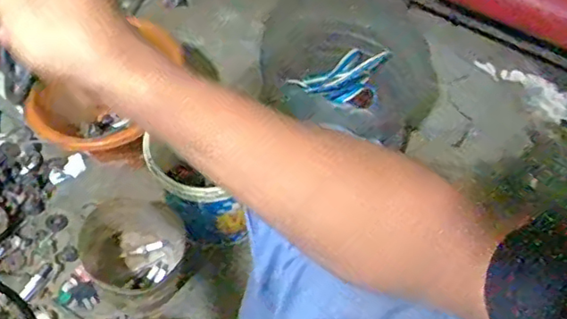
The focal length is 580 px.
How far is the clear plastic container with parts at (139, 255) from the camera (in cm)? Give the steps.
Edge pixels: (100, 202), (173, 296)
True size ≈ 17.9 cm
Size in the image = √((173 - 100)² + (296 - 202)²) = 119 px
Distance = focal length · true size / size in the image = 580 · 17.9 / 119 = 87.2 cm
